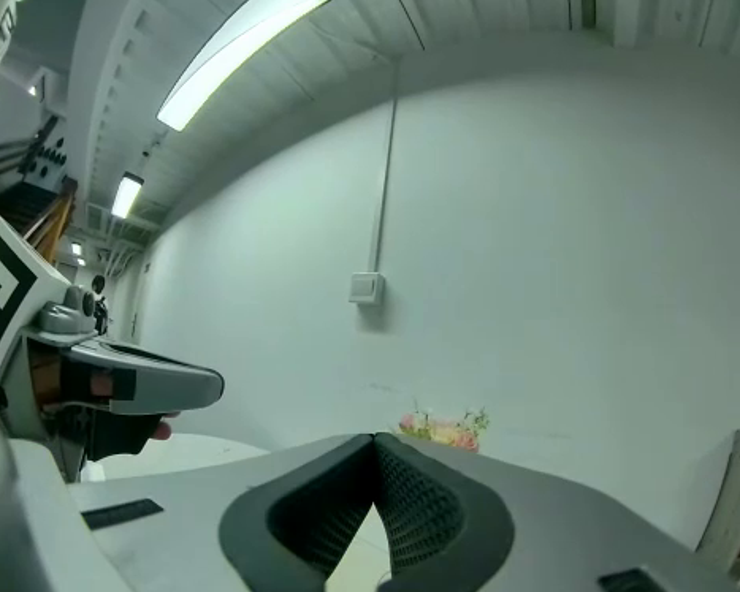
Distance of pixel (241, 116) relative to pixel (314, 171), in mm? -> 1107
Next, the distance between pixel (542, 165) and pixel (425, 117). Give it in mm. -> 456
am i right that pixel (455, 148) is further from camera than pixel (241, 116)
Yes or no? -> no
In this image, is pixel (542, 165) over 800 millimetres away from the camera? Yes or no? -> no
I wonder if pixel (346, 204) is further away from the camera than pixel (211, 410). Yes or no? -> no
